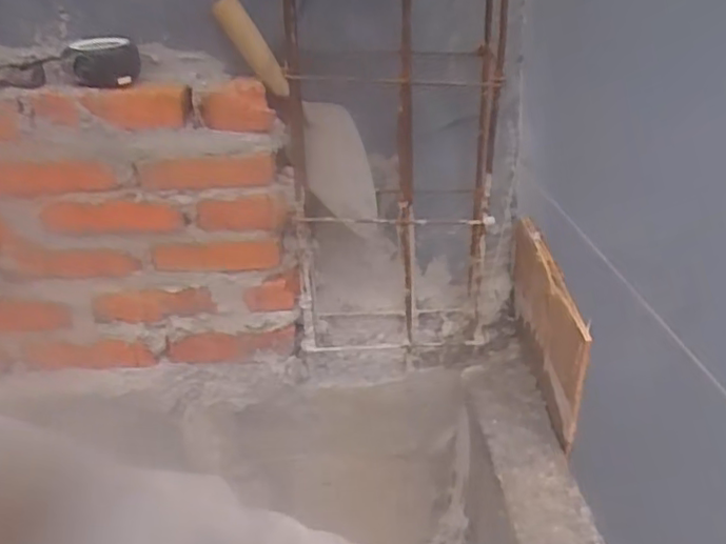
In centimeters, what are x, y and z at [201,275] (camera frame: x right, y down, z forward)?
(-18.2, 0.3, 76.7)

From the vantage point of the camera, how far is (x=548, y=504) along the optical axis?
66.2 centimetres

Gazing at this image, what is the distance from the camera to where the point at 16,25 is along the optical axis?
697mm

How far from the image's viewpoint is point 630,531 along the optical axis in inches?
47.27

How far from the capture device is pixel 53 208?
0.706 m

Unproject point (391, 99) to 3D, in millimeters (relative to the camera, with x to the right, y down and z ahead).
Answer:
(30, -180, 698)

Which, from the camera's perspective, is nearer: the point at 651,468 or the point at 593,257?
the point at 593,257

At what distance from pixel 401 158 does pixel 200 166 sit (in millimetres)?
230

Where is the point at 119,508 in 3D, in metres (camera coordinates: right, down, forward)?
(-0.104, 0.102, 0.293)

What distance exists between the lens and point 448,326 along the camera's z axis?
0.912 meters

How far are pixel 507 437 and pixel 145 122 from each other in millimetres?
503

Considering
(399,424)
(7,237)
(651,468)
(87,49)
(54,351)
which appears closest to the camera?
(87,49)

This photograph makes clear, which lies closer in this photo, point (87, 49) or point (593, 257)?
point (87, 49)

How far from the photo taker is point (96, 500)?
0.284 metres

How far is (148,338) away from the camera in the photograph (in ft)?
2.631

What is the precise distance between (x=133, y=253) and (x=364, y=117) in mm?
294

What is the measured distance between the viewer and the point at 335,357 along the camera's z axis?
0.876 m

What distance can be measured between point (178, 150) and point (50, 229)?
0.168 m

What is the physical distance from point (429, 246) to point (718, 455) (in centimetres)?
63.2

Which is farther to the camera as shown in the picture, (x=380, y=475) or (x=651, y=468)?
(x=651, y=468)

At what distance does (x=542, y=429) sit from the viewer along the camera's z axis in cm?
75.0

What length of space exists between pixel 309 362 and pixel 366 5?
43.6 cm

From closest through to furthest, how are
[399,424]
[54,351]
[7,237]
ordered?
[7,237], [54,351], [399,424]
